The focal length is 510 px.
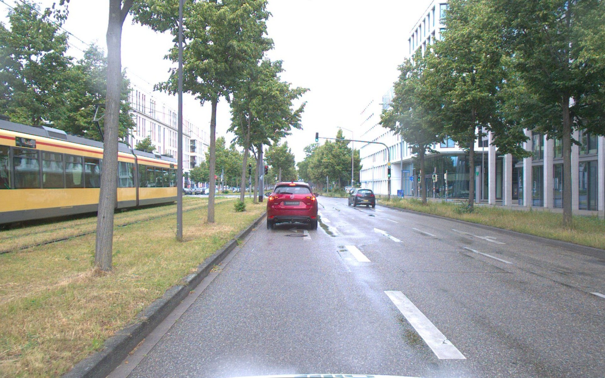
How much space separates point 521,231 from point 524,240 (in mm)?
1696

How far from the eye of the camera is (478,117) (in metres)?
29.7

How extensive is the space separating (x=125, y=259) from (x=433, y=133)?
29.3 m

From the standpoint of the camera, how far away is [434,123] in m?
30.0

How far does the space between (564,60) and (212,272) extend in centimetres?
1398

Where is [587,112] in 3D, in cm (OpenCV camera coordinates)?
(952, -237, 1727)

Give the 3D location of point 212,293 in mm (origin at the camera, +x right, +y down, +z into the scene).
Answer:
(-1340, 1451, 7219)

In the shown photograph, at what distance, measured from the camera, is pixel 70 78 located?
88.5 feet

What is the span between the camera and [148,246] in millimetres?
11362

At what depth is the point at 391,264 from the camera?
10.1 metres

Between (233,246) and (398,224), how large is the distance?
10.1 metres

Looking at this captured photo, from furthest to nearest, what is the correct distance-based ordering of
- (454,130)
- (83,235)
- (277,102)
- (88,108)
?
(88,108), (454,130), (277,102), (83,235)

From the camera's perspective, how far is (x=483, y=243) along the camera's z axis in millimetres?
14197

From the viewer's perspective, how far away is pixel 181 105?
41.2 feet

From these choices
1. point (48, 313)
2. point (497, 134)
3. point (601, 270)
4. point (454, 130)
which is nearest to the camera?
point (48, 313)

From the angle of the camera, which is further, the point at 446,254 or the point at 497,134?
the point at 497,134

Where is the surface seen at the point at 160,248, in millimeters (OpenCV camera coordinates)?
(-3129, 1267, 10826)

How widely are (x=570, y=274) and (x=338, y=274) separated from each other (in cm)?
420

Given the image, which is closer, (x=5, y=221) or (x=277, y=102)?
(x=5, y=221)

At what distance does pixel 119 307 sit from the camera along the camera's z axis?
551cm

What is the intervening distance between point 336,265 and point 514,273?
3266 millimetres

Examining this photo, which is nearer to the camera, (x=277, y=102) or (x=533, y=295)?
(x=533, y=295)

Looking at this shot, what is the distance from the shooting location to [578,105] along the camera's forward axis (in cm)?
1792
